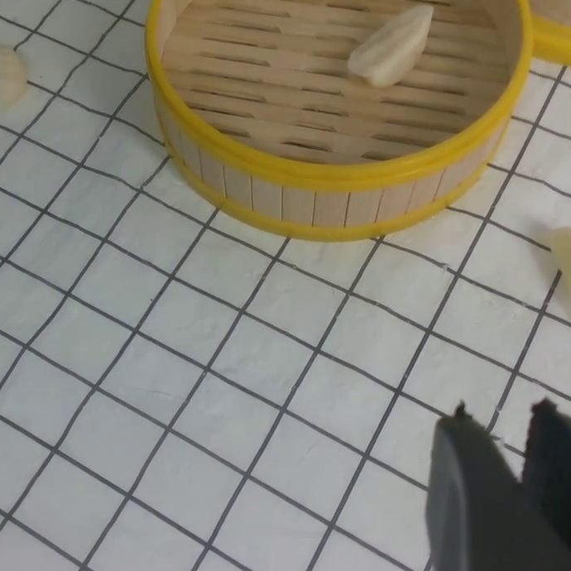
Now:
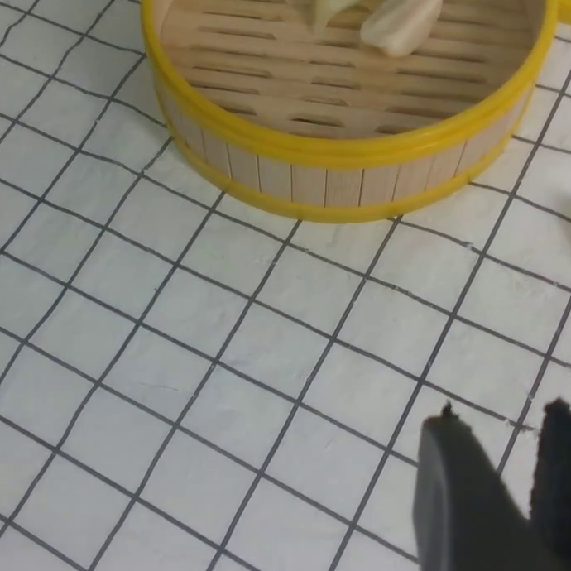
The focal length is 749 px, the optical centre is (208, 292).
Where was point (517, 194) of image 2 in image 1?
[491, 219]
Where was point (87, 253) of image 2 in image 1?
[87, 264]
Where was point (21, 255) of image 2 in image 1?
[24, 264]
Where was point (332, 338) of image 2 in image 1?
[316, 350]
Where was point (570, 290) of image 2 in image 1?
[537, 311]
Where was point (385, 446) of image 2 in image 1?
[363, 452]
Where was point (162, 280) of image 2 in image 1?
[158, 291]
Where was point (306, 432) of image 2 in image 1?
[290, 437]
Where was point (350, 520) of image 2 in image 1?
[329, 521]
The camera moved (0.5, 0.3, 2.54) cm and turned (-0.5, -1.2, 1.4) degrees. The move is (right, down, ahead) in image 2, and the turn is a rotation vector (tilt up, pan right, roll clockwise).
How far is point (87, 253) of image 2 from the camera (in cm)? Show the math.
Match in image 1: (87, 264)
Lens distortion: small
Corrected for the turn = (87, 264) rotated by (0.5, 1.2, -1.4) degrees = (102, 260)
Disparity in x = 102 - 87 = 15 px
Pixels from centre = 102 - 208 = -106 px
Depth = (focal length · move right - pixels from centre · move ahead) / disparity = (749 · 0.5 - (-106) · 2.54) / 15 = (374.5 - (-269.24)) / 15 = 643.74 / 15 = 42.9 cm
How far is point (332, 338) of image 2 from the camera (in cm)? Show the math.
Match in image 1: (316, 350)
Lens distortion: small
Corrected for the turn = (316, 350) rotated by (0.5, 1.2, -1.4) degrees = (333, 341)
Disparity in y = 341 - 338 = 3 px, too small to triangulate
Depth ≈ 39.2 cm
